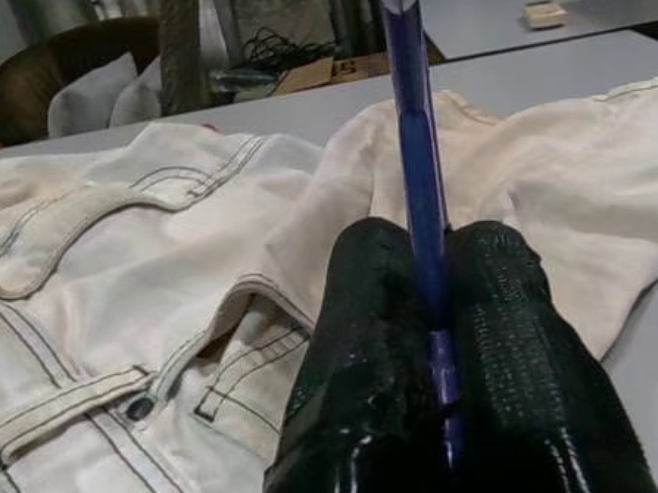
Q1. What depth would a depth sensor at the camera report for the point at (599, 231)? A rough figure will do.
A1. The z-distance from the camera to the point at (599, 231) is 25 centimetres.

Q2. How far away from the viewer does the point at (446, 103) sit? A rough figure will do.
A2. The z-distance from the camera to the point at (446, 103) is 47 centimetres.

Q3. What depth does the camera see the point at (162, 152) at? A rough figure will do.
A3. The camera sees the point at (162, 152) at a depth of 33 centimetres.

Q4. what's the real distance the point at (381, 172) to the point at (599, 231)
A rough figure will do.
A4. The point at (599, 231) lies at a distance from the point at (381, 172) of about 11 centimetres.

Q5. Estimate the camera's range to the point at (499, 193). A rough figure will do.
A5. The point at (499, 193) sits 24 centimetres from the camera.

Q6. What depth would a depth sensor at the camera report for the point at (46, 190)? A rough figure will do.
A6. The picture puts the point at (46, 190) at a depth of 31 centimetres.

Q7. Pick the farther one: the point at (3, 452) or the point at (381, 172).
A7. Seen from the camera, of the point at (3, 452) and the point at (381, 172) the further one is the point at (381, 172).

